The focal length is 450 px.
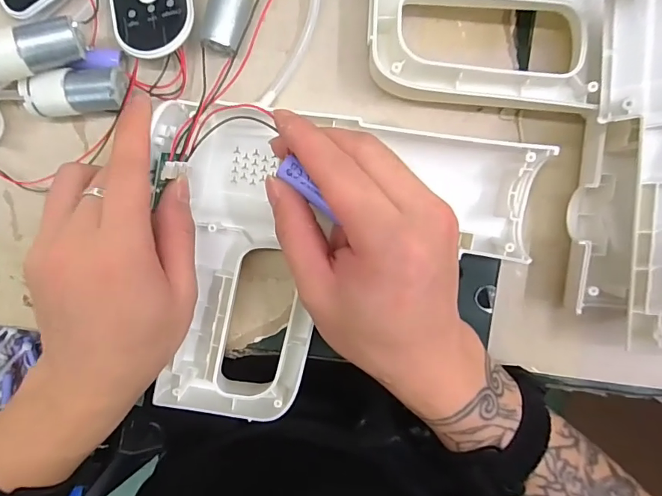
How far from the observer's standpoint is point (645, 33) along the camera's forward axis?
0.740 feet

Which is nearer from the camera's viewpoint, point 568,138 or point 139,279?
point 139,279

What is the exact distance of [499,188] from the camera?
0.27 metres

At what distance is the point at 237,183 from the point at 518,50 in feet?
0.59

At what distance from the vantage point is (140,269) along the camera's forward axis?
198mm

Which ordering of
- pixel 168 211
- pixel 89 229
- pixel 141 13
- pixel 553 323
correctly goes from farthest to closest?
1. pixel 553 323
2. pixel 141 13
3. pixel 168 211
4. pixel 89 229

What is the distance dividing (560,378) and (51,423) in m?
0.29

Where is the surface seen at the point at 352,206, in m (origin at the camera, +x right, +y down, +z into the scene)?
(0.009, -0.017, 0.184)

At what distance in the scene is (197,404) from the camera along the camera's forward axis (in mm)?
270

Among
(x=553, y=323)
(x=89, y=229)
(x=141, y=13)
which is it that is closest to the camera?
(x=89, y=229)

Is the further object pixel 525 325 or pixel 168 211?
pixel 525 325

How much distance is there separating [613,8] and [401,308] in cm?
17.5

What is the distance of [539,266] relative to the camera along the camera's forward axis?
10.88 inches

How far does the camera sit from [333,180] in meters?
0.18

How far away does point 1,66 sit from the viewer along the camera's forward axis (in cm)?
22.5

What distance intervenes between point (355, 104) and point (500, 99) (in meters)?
0.08

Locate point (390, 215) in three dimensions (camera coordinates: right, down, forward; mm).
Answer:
(23, -13, 183)

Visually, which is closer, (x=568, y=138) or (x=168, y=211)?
(x=168, y=211)

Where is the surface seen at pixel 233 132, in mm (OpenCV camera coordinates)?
(-59, -70, 266)

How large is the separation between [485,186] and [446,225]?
0.09 metres

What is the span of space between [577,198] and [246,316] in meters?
0.20

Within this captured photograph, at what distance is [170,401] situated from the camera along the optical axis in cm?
26.5

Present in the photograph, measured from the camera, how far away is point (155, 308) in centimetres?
20.3
